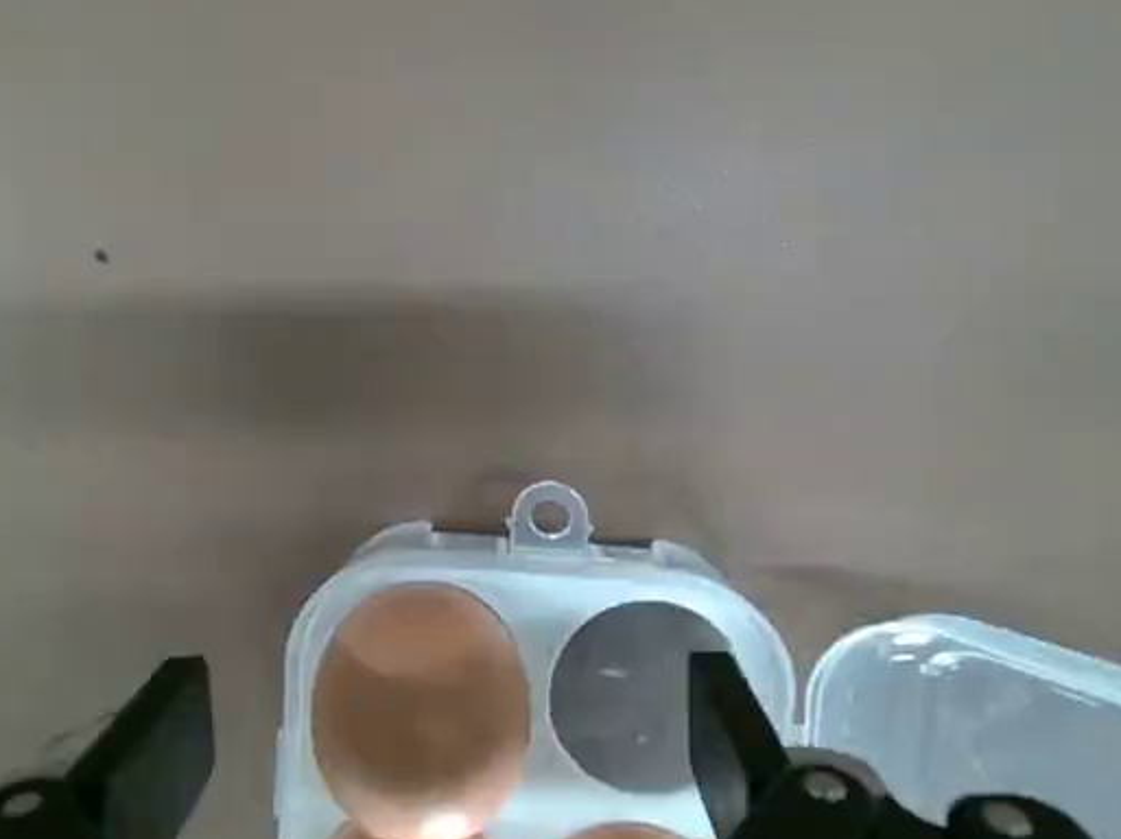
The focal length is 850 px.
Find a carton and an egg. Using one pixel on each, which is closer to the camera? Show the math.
Carton: pixel (534, 715), depth ≈ 17.5 cm
Egg: pixel (416, 715), depth ≈ 15.4 cm
Comparison: 15.4 < 17.5
Closer: egg
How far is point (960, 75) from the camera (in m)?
0.194
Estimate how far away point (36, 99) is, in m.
0.198
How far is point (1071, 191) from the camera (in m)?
0.195
